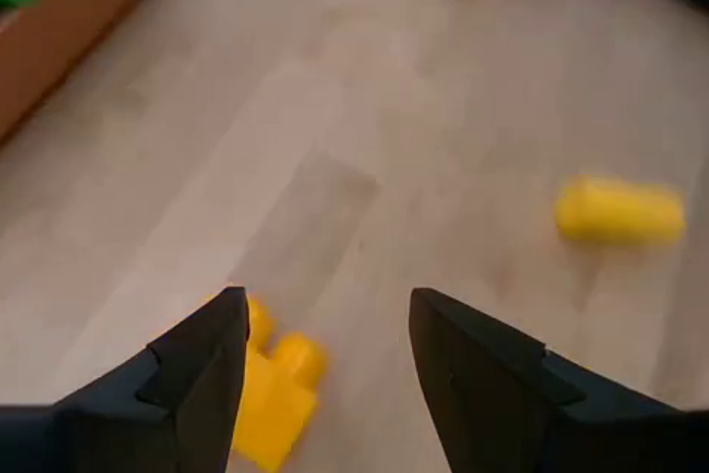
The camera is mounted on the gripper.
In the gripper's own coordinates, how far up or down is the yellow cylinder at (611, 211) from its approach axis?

down 25 mm

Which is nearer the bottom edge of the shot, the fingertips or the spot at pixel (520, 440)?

the spot at pixel (520, 440)

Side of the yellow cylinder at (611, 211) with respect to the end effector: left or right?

right

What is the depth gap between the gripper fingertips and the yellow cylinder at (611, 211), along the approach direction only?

161 mm

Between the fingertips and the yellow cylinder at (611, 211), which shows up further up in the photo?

the yellow cylinder at (611, 211)

